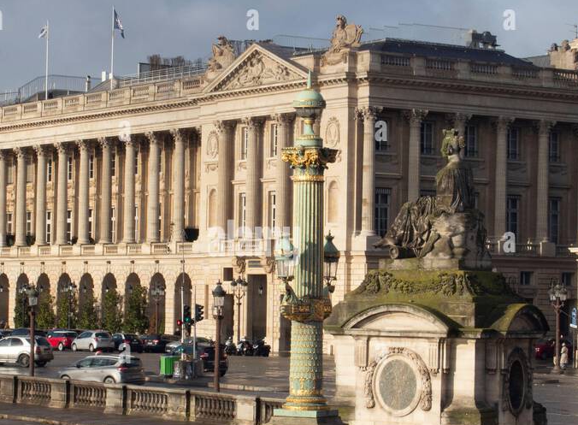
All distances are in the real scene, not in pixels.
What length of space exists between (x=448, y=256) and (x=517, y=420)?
3281 millimetres

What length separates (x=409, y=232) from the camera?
3062 centimetres

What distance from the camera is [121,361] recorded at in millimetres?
53840

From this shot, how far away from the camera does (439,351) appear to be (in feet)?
93.4

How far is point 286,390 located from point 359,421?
24.2 meters

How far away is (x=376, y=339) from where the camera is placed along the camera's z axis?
29249 millimetres

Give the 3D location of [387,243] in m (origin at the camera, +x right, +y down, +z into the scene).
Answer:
(1.92, 0.60, 30.91)

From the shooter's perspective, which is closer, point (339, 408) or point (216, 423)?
point (339, 408)

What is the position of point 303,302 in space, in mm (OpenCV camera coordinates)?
(227, 1362, 24052)

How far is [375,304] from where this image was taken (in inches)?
1144

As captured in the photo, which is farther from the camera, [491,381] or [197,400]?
[197,400]

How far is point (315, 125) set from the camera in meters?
25.6

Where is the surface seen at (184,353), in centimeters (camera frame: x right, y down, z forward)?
(-427, 576, 6454)

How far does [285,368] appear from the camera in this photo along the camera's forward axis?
241 ft

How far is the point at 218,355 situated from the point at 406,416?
2167cm

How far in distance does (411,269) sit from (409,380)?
2.32 metres

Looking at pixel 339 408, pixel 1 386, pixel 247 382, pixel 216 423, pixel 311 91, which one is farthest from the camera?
pixel 247 382

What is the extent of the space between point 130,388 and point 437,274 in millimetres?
17283

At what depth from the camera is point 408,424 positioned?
28.8 meters

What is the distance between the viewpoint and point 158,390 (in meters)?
43.7

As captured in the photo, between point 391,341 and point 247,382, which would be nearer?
point 391,341

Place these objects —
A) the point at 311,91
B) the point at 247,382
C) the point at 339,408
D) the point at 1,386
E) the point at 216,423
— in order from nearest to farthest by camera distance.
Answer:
the point at 311,91 → the point at 339,408 → the point at 216,423 → the point at 1,386 → the point at 247,382

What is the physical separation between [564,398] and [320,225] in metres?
30.0
